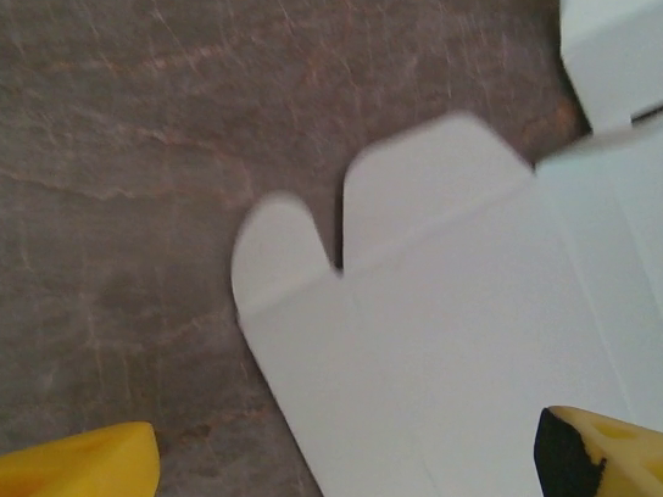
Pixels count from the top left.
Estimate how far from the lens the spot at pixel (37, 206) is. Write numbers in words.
fifteen centimetres
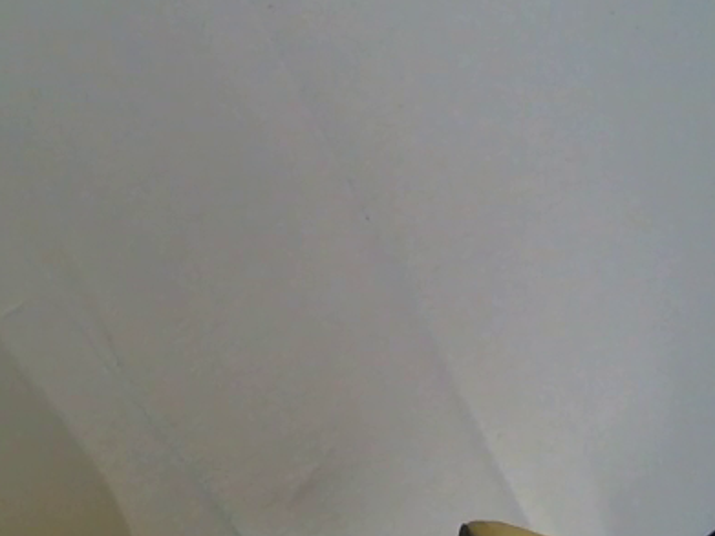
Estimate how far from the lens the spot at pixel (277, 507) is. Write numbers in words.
ten centimetres
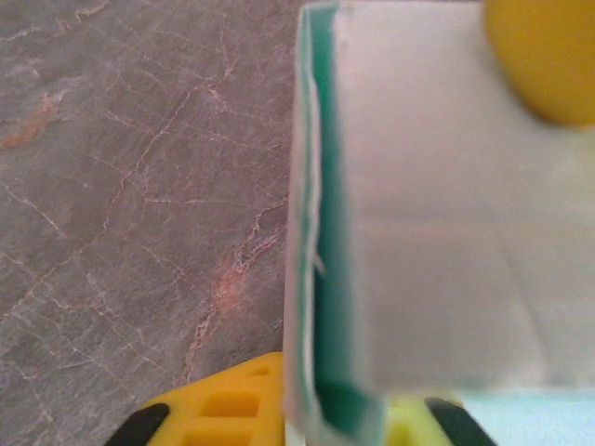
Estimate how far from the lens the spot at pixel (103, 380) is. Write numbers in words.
eleven centimetres
